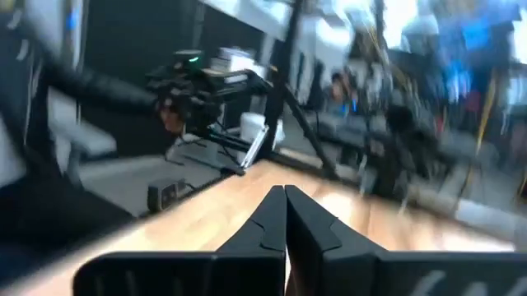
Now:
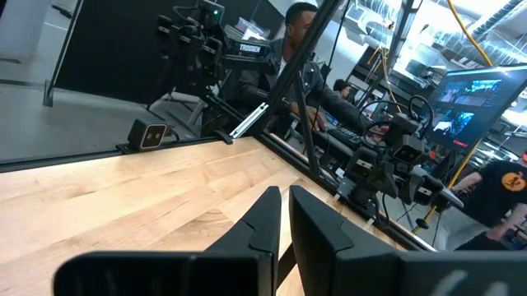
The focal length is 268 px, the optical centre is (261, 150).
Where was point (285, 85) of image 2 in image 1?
[278, 102]
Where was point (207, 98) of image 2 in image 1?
[211, 137]
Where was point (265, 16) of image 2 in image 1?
[245, 37]
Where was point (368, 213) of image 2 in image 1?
[399, 196]
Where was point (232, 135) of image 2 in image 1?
[243, 165]
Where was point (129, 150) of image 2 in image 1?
[151, 214]
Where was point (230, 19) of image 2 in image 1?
[214, 51]
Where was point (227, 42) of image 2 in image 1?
[213, 81]
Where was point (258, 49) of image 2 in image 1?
[244, 77]
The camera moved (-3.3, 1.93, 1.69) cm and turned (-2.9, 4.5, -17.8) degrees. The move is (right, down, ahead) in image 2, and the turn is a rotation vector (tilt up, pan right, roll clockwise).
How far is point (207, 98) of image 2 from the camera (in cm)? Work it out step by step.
Match in image 1: (211, 137)
Lens distortion: small
With the camera's turn undone = (211, 137) rotated by (2.9, -4.5, 17.8) degrees = (198, 105)
Shift in x = 198 - 207 = -9 px, too small to triangulate
Depth by eye: about 88.0 cm
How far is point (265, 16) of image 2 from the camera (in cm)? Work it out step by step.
Match in image 1: (245, 37)
Lens distortion: small
With the camera's turn undone = (245, 37) rotated by (2.9, -4.5, 17.8) degrees = (262, 18)
Shift in x = 262 - 265 = -3 px, too small to triangulate
Depth by eye: about 342.5 cm
